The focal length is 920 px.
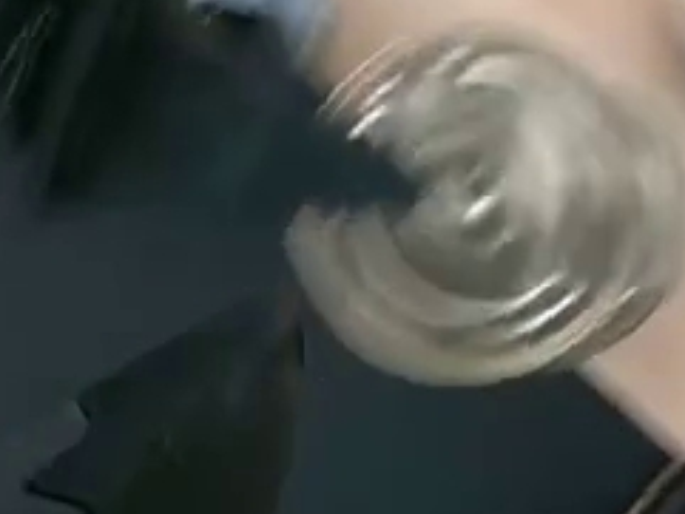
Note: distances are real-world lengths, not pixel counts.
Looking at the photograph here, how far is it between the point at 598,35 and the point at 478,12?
0.154 feet

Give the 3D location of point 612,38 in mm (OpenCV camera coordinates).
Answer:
(103, -84, 336)

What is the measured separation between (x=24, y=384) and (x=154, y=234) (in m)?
0.092

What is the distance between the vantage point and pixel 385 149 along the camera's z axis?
0.200 m

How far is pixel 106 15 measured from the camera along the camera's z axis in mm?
180

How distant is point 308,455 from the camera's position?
0.417m

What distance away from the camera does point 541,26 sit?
341 millimetres

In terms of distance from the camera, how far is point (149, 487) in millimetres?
69

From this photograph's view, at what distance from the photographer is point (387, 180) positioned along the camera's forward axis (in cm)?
20.1

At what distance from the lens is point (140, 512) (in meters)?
0.067

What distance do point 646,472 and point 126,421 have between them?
0.346 metres

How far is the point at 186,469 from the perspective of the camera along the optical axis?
0.074 m

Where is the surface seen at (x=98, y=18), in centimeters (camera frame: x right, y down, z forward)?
(-4.6, -4.6, 17.9)

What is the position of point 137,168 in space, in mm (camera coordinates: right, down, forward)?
(-41, -19, 195)

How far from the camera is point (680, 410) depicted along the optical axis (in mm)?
337

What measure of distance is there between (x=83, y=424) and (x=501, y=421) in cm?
33.6

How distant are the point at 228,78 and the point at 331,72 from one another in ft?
0.575
